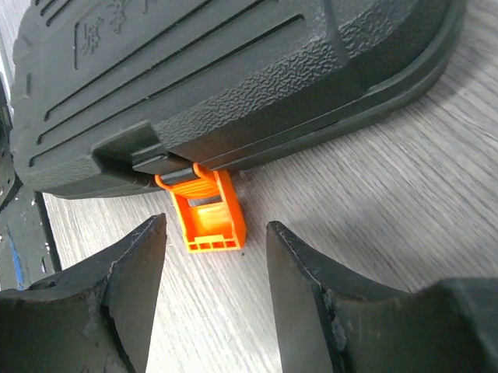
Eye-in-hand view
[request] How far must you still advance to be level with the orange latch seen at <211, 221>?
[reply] 1.9 centimeters
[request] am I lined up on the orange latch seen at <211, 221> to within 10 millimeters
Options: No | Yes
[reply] No
